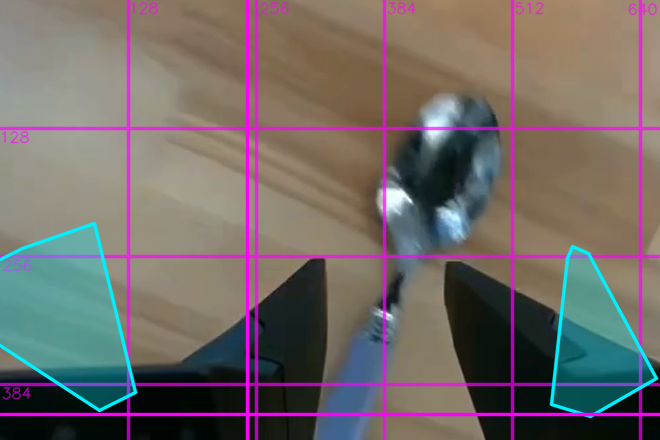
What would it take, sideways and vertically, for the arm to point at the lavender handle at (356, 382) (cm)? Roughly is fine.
Left: 1 centimeter, down: 5 centimeters.

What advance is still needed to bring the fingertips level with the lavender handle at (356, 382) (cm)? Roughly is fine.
2 centimeters.

